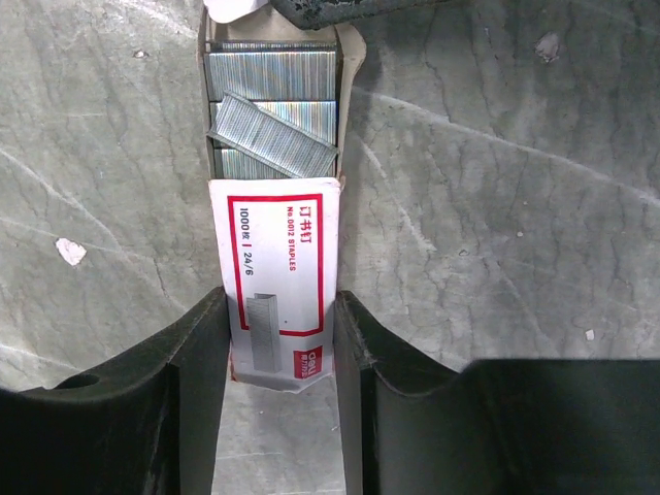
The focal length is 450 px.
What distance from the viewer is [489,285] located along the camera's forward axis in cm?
15.4

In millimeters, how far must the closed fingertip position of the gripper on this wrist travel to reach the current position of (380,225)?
40

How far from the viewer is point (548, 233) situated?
148mm

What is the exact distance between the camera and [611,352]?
0.165m

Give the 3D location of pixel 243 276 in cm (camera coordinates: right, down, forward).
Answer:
(-2.6, 0.9, 13.1)

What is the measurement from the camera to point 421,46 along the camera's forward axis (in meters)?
0.127

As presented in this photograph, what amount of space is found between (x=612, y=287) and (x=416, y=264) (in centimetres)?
6.7

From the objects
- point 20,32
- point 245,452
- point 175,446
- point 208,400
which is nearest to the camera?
point 175,446

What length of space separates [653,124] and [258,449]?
0.175 metres

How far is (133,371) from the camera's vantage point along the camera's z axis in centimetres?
7.7

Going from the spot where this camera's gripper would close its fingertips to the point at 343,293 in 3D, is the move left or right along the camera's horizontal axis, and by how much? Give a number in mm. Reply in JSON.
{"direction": "right", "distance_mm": 20}

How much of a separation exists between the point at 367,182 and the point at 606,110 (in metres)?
0.072

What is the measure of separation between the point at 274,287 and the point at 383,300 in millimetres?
42

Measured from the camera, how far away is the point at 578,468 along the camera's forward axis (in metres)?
0.031

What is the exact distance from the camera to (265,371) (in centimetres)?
14.1

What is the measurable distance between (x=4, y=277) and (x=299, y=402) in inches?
4.53

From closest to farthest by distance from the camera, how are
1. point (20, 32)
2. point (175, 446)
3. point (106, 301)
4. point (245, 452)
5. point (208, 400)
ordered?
point (175, 446) < point (208, 400) < point (20, 32) < point (106, 301) < point (245, 452)

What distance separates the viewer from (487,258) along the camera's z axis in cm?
15.1

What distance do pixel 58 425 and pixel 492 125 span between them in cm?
13.1

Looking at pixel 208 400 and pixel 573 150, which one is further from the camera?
pixel 573 150

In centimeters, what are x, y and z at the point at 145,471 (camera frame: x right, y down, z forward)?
(-2.5, 3.1, 5.9)

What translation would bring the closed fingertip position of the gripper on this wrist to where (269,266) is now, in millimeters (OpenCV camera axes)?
(-2, -12, -19)

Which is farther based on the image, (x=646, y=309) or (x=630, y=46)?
(x=646, y=309)

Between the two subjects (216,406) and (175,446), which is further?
(216,406)

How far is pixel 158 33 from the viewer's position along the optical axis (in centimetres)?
12.3

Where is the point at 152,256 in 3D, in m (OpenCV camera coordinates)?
(-0.060, 0.003, 0.147)

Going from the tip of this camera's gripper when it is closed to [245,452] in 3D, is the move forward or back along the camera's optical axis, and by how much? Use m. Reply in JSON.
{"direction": "forward", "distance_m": 0.030}
